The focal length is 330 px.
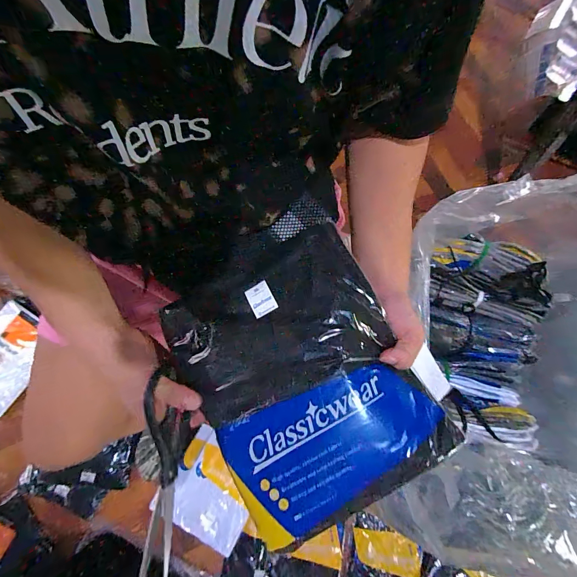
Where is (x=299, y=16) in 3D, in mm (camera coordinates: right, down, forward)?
(6, -147, 184)

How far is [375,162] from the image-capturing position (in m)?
0.339

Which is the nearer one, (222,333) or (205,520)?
(222,333)

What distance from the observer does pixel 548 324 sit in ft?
2.311

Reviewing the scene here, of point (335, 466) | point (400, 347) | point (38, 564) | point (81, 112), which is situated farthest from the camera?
point (38, 564)

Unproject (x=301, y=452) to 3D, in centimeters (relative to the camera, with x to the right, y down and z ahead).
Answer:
(1.2, 15.0, 29.7)

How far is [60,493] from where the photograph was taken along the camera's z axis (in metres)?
0.878

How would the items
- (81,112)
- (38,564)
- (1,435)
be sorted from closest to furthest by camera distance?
(81,112)
(38,564)
(1,435)

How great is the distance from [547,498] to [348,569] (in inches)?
27.46

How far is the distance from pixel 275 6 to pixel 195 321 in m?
0.262

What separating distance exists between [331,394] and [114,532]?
3.028ft

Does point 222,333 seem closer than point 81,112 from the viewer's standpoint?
No

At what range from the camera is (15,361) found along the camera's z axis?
3.223 ft

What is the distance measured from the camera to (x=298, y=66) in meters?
0.210

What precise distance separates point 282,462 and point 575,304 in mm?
676

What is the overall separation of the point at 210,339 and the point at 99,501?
87.2 centimetres

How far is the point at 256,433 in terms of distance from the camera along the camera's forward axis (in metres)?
0.308

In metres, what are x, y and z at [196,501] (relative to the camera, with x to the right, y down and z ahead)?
(-0.242, 0.559, 0.855)

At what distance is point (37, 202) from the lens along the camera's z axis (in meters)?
0.282

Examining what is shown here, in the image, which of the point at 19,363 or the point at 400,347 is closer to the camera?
the point at 400,347

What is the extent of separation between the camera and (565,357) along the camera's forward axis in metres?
0.658

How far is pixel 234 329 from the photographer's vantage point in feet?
1.111

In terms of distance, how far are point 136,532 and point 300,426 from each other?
0.872 meters
